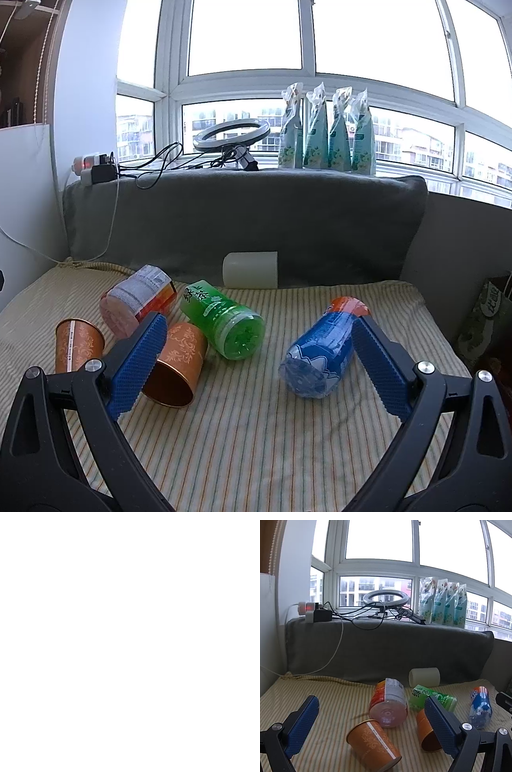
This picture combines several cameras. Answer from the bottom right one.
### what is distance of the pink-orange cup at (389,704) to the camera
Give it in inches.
10.4 inches

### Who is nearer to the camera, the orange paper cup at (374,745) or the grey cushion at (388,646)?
the orange paper cup

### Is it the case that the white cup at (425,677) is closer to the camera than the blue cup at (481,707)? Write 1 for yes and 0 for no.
0

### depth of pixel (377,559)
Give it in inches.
41.7 inches

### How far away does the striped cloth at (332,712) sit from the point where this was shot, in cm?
31.2 centimetres

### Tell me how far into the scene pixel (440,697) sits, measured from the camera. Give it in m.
0.311 metres

